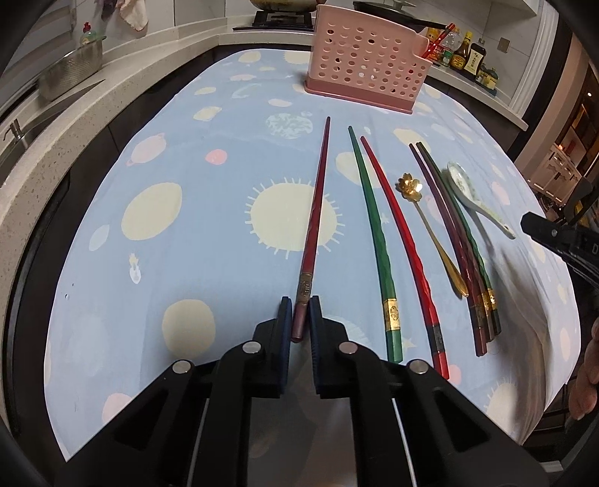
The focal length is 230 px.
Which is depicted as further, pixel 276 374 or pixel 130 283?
pixel 130 283

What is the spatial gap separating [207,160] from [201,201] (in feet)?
0.161

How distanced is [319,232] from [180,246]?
9.3cm

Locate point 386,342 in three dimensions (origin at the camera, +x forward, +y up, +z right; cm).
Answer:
(11.9, -5.8, 5.1)

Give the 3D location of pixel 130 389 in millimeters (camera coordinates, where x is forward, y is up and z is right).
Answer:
(83, -82, -95)

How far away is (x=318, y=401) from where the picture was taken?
98 mm

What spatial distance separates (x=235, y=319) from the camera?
0.117 m

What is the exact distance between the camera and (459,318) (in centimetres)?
13.0

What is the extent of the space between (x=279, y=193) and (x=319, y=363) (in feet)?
0.413

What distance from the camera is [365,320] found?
0.412 feet

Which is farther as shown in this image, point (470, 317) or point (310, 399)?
point (470, 317)

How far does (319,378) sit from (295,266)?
0.079m

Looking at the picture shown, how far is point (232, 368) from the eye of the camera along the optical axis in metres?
0.066

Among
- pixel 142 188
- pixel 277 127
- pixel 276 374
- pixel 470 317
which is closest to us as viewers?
pixel 276 374

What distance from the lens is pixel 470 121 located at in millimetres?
387

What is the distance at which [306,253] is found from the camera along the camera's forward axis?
145 millimetres

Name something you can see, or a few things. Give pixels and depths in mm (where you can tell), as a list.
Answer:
- pink perforated basket (365,80): 266 mm
- metal pot (71,69)
- green chopstick (375,224): 163 mm
- gold flower spoon (410,185): 183 mm
- dark red chopstick (316,209): 165 mm

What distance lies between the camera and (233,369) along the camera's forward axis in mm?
65
